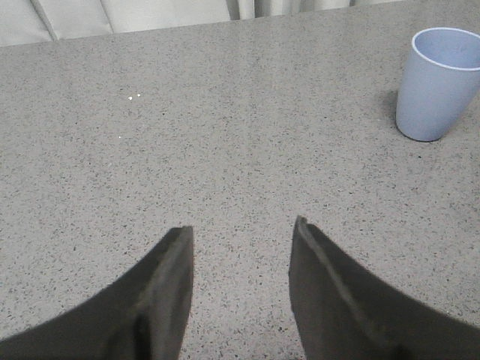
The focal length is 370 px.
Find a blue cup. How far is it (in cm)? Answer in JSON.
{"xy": [435, 84], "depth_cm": 36.0}
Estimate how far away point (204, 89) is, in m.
0.504
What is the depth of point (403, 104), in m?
0.407
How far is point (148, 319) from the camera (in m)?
0.075
